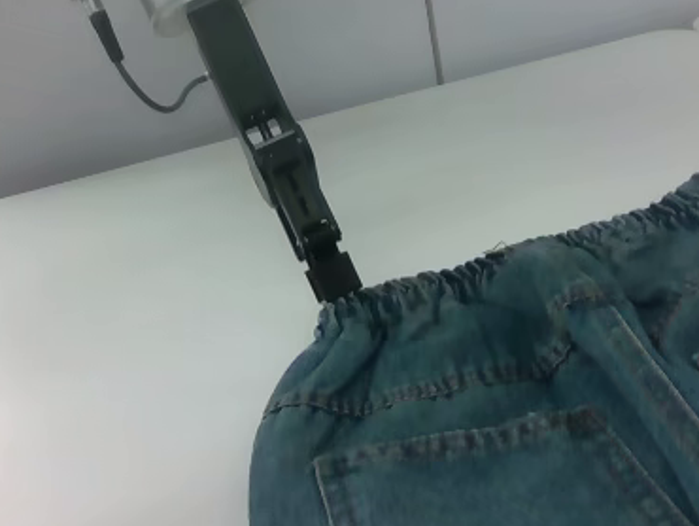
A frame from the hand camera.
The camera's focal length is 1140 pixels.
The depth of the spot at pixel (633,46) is 90.9 centimetres.
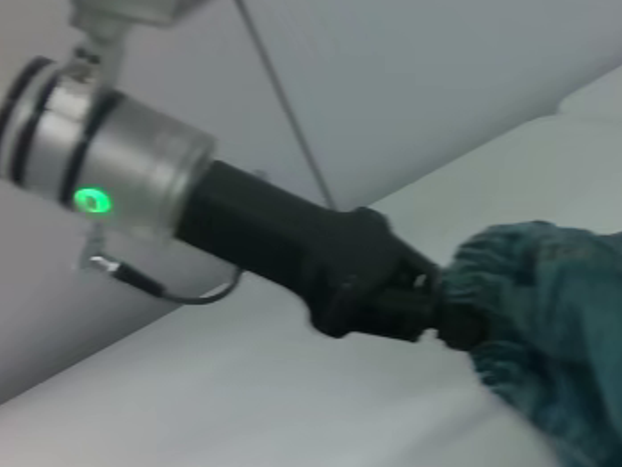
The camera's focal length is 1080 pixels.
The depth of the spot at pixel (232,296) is 82.1 centimetres.
